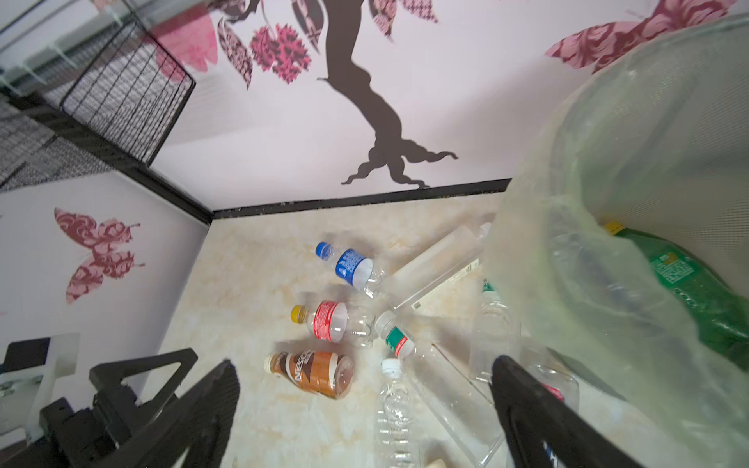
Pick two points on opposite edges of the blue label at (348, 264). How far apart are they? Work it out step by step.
Physical size ≈ 5.1 cm
Endpoints: (342, 278), (355, 251)
Size in pixels = √((355 - 342)² + (278 - 251)²) = 30 px
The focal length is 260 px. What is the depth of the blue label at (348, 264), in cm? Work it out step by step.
Depth = focal length × physical size / size in pixels = 260 × 5.1 / 30 = 44.2 cm
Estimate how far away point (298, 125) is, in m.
0.49
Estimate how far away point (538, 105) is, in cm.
40.8
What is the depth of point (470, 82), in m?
0.39
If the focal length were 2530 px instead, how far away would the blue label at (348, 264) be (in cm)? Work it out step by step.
Depth = focal length × physical size / size in pixels = 2530 × 5.1 / 30 = 430.1 cm
